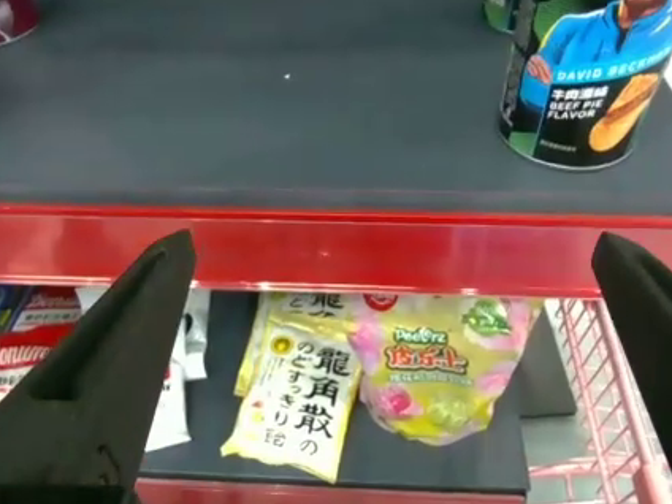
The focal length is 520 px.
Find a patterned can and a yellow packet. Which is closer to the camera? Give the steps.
Patterned can: pixel (598, 29), depth: about 19.2 cm
Yellow packet: pixel (298, 401), depth: about 58.7 cm
Compare the depths: 19.2 < 58.7
Closer: patterned can
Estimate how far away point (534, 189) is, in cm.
22.6
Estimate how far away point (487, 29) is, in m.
0.335
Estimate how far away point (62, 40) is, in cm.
35.2
